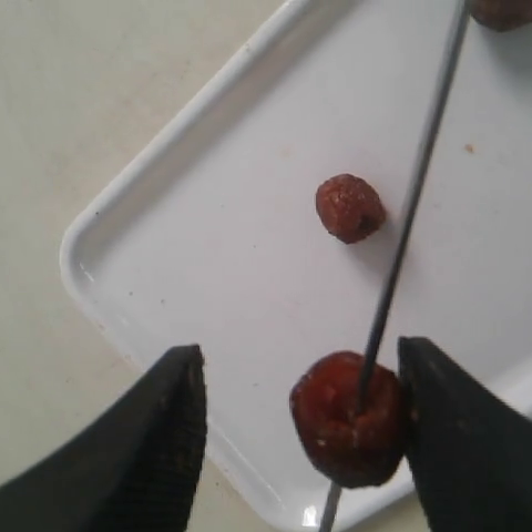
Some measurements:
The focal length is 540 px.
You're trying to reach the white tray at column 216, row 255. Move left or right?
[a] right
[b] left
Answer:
b
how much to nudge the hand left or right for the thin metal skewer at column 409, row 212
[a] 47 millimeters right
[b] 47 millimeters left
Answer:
a
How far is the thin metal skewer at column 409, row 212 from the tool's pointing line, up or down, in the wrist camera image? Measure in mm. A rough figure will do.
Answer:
4 millimeters up
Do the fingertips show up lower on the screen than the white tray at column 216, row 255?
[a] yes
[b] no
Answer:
a
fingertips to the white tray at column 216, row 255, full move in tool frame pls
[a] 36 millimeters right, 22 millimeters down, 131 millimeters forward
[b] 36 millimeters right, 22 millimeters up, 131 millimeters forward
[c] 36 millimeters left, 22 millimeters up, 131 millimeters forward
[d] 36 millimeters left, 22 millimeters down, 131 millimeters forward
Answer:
d
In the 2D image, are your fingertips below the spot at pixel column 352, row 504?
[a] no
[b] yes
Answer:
a
